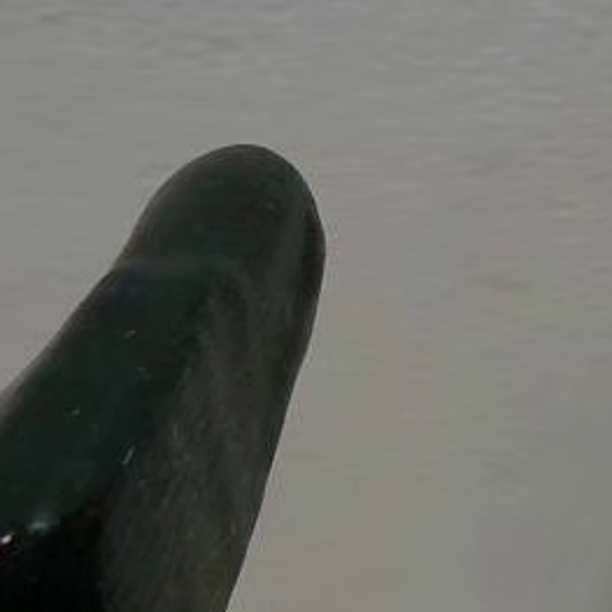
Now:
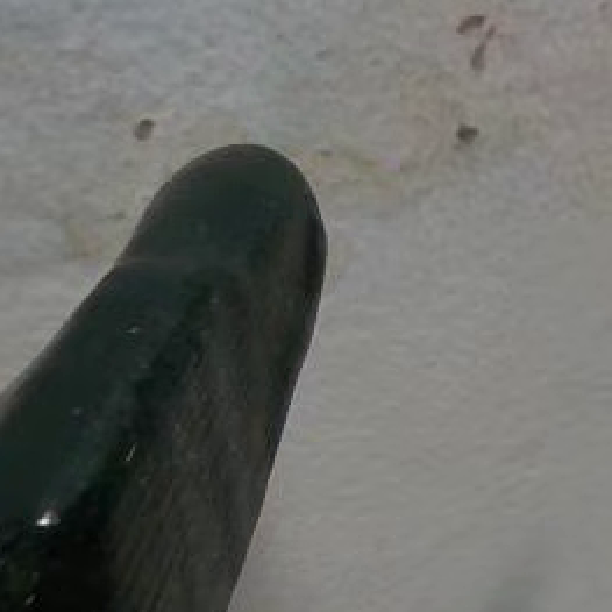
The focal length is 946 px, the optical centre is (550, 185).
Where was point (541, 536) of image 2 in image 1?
out of view
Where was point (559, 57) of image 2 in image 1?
out of view
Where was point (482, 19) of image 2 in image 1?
out of view
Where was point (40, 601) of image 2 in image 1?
on the gripper
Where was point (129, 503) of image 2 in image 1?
on the gripper
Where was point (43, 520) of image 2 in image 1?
on the gripper
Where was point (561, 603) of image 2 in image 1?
out of view
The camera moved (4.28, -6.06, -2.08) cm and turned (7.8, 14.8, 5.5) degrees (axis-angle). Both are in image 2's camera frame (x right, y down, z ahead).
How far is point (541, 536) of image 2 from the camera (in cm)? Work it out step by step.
Same point in image 1: out of view, so can't triangulate
Depth ≈ 30.6 cm
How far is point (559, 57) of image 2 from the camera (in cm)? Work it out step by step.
Same point in image 1: out of view, so can't triangulate
Depth ≈ 22.0 cm
